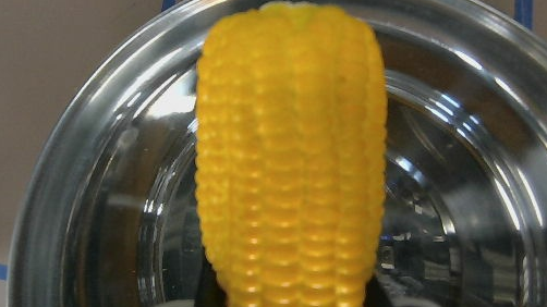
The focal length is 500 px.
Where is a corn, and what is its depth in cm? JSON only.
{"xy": [291, 102], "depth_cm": 11.9}
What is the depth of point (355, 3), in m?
0.20
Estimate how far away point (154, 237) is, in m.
0.27
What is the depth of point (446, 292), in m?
0.25
